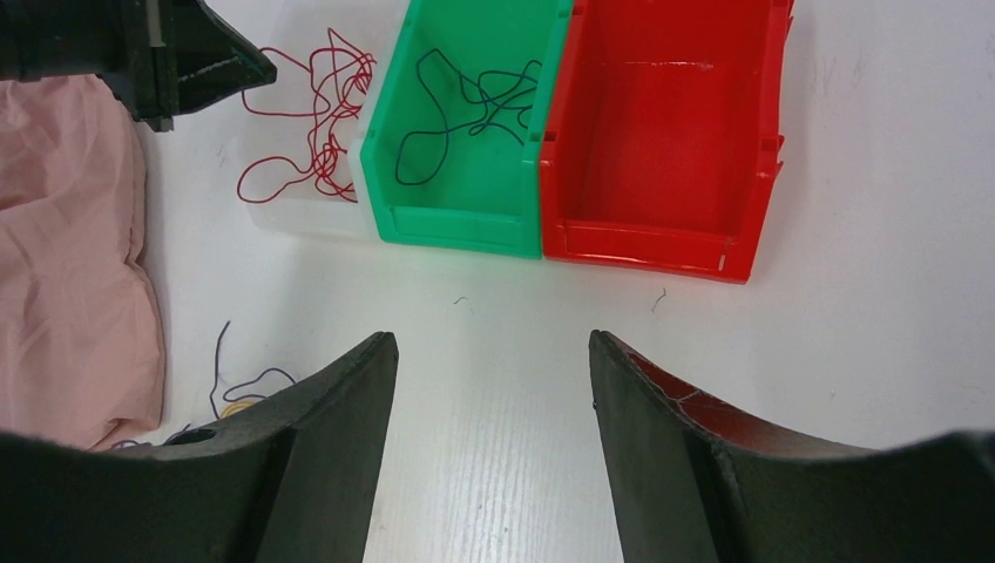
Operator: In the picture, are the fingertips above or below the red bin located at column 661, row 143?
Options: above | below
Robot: below
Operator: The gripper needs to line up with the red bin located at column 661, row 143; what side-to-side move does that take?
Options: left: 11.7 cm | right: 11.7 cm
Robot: right: 11.7 cm
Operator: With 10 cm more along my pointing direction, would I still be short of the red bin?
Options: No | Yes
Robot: Yes
